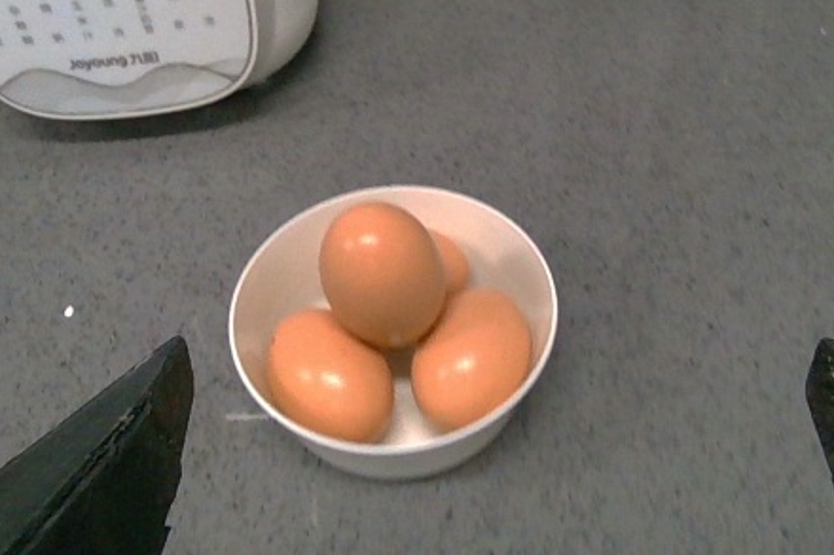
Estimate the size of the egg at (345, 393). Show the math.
Actual size ≈ 5.1 cm
Opposite edges: (274, 336), (386, 426)
Size in the image = √((386 - 274)² + (426 - 336)²) = 144 px
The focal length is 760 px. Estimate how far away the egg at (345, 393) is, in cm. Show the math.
Distance = focal length · actual size / size in the image = 760 · 5.1 / 144 = 26.9 cm
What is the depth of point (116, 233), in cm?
37.0
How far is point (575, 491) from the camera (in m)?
0.264
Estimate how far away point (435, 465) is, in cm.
25.6
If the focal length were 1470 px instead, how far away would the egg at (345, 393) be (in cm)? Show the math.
Distance = focal length · actual size / size in the image = 1470 · 5.1 / 144 = 52.1 cm
